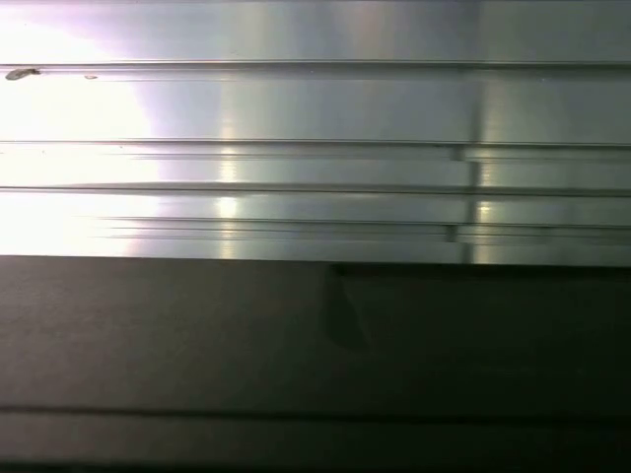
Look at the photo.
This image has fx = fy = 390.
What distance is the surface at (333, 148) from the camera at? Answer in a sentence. I'd say 22.0 cm.
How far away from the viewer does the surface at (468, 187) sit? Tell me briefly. Roughly 23.3 cm.
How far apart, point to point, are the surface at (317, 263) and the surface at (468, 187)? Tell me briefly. Best guess: 10.3 cm.
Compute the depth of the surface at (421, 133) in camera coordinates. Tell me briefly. Around 20.8 cm.
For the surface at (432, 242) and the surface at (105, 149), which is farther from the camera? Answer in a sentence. The surface at (432, 242) is the farther one.
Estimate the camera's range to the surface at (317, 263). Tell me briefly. Maybe 25.4 cm.
